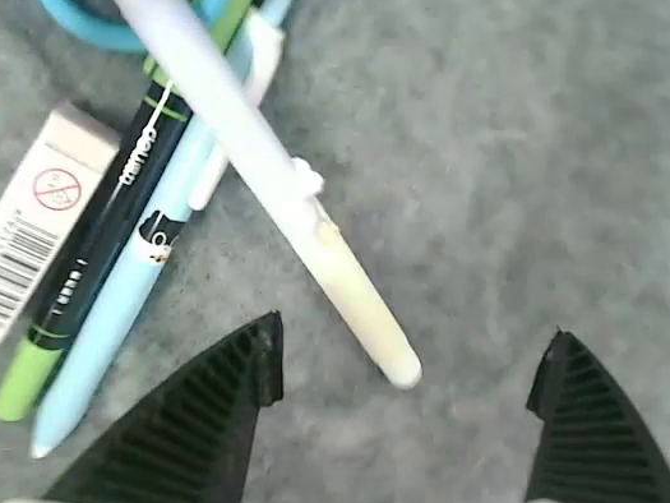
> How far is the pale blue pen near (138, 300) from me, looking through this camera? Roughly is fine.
15 cm
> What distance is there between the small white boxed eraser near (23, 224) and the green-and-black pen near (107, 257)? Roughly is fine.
2 cm
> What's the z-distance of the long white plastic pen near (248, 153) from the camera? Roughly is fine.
13 cm
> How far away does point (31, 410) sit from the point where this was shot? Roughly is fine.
16 cm
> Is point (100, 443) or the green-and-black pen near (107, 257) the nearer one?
point (100, 443)
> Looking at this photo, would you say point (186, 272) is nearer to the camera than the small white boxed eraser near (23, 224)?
no
